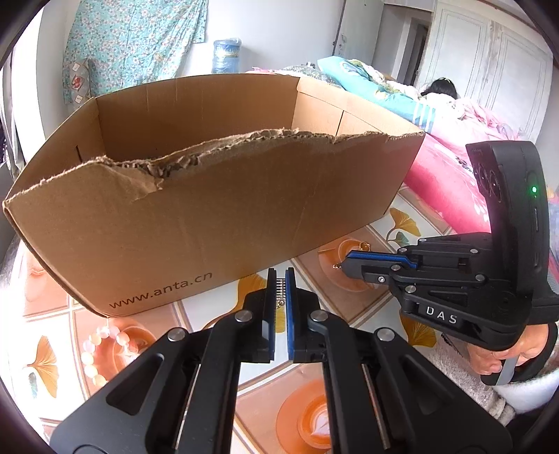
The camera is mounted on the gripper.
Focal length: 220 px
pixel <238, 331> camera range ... 2.8 in
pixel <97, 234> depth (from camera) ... 2.6 in
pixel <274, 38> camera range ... 62.3 in
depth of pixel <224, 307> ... 5.4 in
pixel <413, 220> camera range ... 9.5 in
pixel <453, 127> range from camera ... 19.1 in
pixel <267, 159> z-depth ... 3.5 in
